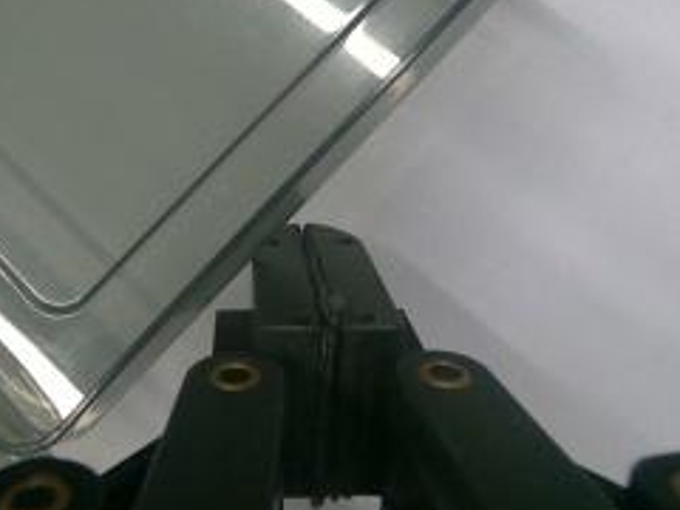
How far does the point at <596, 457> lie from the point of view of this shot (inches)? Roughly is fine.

About 4in

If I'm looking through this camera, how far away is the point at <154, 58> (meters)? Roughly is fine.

About 0.12m

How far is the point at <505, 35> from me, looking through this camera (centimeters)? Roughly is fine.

About 13cm

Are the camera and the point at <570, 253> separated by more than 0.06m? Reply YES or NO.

YES

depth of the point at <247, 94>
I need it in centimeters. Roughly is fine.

About 12cm

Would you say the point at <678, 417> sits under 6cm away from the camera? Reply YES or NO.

NO

